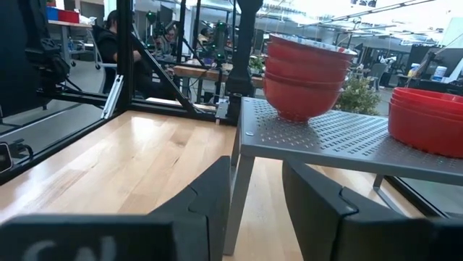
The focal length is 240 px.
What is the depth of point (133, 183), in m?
0.425
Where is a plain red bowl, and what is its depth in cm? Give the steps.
Pixel: (431, 133)
Edges: (421, 149), (430, 115)
Apparent size = sqrt((430 - 421)^2 + (149 - 115)^2) = 35 px
True size: about 4.5 cm
Distance = focal length * true size / apparent size = 240 * 4.5 / 35 = 30.9 cm
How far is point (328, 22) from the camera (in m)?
3.753
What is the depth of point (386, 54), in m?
3.840
